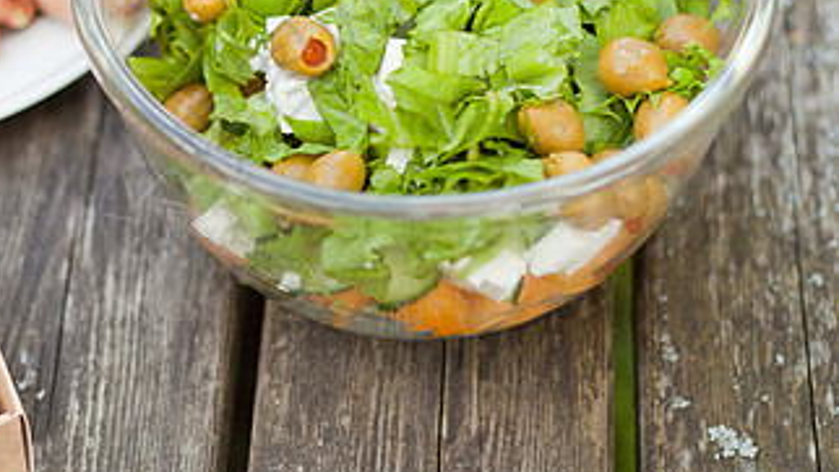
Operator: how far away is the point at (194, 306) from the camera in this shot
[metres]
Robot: The picture puts the point at (194, 306) at a depth of 0.678 meters.
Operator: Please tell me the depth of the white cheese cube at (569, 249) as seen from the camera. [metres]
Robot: The camera sees the white cheese cube at (569, 249) at a depth of 0.598 meters.
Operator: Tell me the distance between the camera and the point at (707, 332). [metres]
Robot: Measured from the camera, the point at (707, 332) is 0.663 meters away.
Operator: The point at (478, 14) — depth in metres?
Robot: Judging by eye, the point at (478, 14) is 0.629 meters from the camera.
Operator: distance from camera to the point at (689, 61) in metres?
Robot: Along the camera's viewing axis, the point at (689, 61) is 0.629 meters out.
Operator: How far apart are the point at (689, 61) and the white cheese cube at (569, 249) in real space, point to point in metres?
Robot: The point at (689, 61) and the white cheese cube at (569, 249) are 0.076 meters apart.
